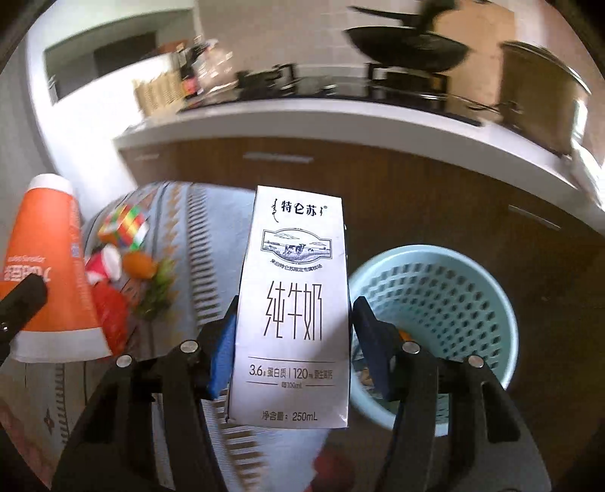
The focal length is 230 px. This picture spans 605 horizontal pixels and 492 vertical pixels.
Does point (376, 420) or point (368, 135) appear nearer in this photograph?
point (376, 420)

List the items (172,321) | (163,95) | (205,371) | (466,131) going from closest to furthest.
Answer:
(205,371), (172,321), (466,131), (163,95)

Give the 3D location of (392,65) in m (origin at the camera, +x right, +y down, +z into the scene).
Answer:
(0.209, -0.414, 0.383)

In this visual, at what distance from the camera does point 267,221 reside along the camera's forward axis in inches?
5.05

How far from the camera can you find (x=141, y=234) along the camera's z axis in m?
0.306

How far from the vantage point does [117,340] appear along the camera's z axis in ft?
0.567

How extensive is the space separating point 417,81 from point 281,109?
365 millimetres

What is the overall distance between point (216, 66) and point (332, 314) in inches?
43.27

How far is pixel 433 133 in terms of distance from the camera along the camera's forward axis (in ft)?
0.849

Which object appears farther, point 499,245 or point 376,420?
point 499,245

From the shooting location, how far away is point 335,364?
0.097 m

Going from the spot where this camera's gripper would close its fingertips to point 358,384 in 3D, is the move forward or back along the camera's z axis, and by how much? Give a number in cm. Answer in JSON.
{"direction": "forward", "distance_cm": 8.2}

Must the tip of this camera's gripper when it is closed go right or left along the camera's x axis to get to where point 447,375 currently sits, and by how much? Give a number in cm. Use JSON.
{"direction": "right", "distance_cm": 5.2}

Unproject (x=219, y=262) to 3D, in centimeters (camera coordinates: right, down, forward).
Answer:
(-10.0, 2.0, 27.2)

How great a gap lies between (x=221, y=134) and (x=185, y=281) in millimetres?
312

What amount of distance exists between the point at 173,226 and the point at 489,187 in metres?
0.503

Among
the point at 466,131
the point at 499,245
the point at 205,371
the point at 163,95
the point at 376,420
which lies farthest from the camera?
the point at 163,95

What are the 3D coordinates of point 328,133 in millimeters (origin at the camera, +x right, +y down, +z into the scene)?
(42, -177, 333)

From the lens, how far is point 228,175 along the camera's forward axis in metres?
0.512

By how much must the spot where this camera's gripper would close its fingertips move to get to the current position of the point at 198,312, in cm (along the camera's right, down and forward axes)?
(-11.3, 3.5, 9.8)

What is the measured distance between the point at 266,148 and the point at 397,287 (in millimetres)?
349

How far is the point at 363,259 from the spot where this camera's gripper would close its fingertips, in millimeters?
426

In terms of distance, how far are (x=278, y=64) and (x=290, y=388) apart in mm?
1050

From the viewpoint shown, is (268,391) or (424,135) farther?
(424,135)

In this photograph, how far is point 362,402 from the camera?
19.5cm

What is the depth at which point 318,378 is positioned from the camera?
0.302 ft

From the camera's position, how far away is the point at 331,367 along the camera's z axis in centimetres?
9.6
